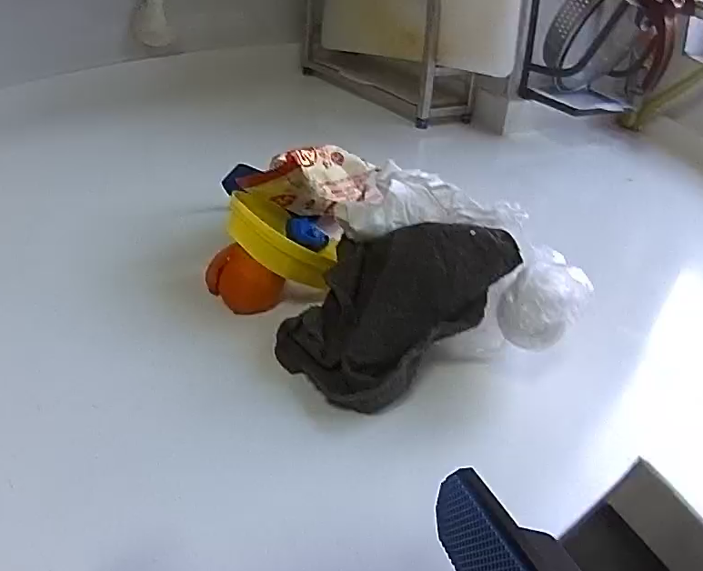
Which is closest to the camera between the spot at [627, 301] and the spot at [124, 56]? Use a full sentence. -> Comparing how far the spot at [627, 301] and the spot at [124, 56] are from the camera, the nearer is the spot at [627, 301].
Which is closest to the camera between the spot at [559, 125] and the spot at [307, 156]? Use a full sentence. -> Comparing how far the spot at [559, 125] and the spot at [307, 156] are from the camera, the nearer is the spot at [307, 156].
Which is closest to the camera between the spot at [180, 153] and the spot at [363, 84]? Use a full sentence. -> Comparing how far the spot at [180, 153] and the spot at [363, 84] are from the camera, the nearer is the spot at [180, 153].
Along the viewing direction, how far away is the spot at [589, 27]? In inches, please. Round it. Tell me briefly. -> The depth at the spot at [589, 27] is 19 inches.
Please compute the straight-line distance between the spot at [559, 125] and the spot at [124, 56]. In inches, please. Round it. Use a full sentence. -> A string stretched from the spot at [559, 125] to the spot at [124, 56] would measure 20 inches.
